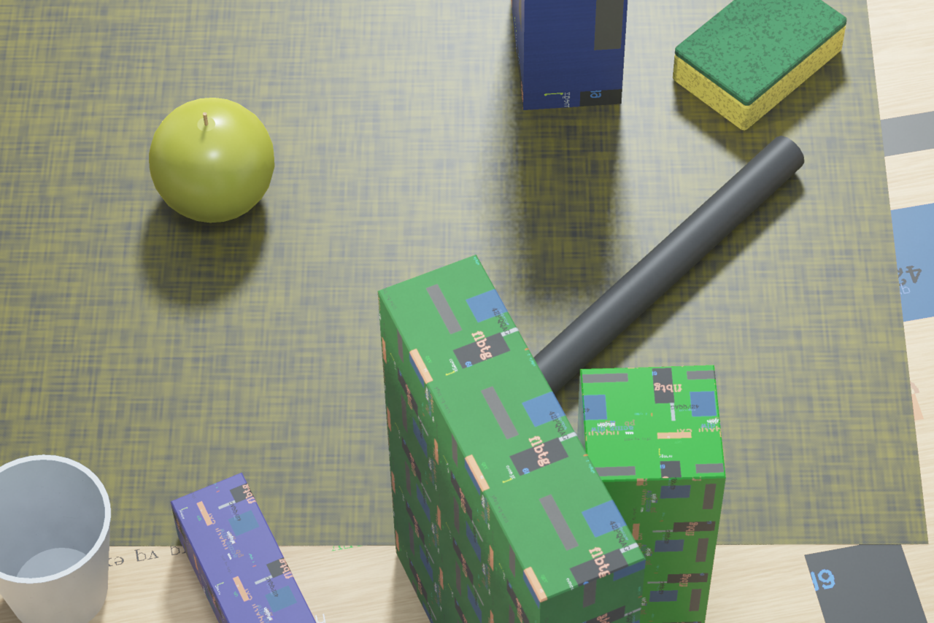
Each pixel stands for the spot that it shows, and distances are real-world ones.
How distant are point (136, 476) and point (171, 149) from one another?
0.206m

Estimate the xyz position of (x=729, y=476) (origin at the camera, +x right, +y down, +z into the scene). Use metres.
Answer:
(0.156, 0.098, 1.499)

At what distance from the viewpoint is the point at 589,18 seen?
158.6cm

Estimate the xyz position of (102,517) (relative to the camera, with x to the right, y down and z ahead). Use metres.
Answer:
(-0.204, 0.115, 1.414)

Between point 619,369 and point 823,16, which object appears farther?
point 823,16

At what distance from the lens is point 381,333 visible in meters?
1.279

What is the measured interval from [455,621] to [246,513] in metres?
0.149

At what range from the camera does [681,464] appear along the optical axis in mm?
1263

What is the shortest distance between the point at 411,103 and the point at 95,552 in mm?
423

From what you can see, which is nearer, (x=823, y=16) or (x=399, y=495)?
(x=399, y=495)

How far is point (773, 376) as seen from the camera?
153.9 cm

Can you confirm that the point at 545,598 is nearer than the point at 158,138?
Yes

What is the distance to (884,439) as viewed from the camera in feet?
4.962

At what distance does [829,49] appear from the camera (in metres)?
1.665

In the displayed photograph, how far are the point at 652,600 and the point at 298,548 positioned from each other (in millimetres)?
228

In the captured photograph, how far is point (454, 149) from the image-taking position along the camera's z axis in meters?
1.640

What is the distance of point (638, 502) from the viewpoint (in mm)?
1276
